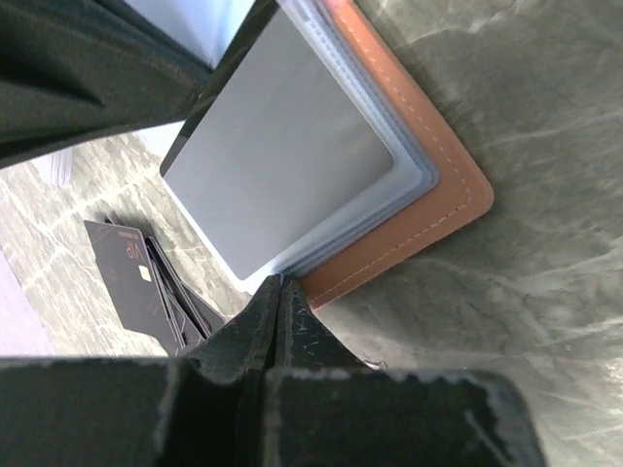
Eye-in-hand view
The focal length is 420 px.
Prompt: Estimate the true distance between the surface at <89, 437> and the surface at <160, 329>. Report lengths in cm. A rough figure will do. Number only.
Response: 23

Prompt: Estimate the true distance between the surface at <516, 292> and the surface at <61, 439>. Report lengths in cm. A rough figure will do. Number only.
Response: 10

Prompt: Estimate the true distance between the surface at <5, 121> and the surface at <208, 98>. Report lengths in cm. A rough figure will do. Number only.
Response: 6

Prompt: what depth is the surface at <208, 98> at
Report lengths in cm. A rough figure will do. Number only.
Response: 13

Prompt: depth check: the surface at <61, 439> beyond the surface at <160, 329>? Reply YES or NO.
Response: NO.

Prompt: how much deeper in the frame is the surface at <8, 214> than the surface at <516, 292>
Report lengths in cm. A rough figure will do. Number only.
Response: 38

